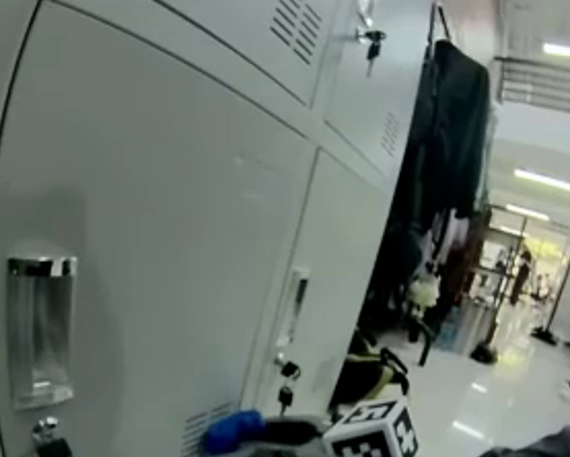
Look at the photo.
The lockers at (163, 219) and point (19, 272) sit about 105 millimeters from each other.
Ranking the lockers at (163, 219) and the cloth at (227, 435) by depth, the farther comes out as the cloth.
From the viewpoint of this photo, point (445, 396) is 874 millimeters away.
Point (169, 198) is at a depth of 224 millimeters.
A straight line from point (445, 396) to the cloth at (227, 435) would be 902 millimeters long.
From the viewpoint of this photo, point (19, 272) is 144 millimeters away.
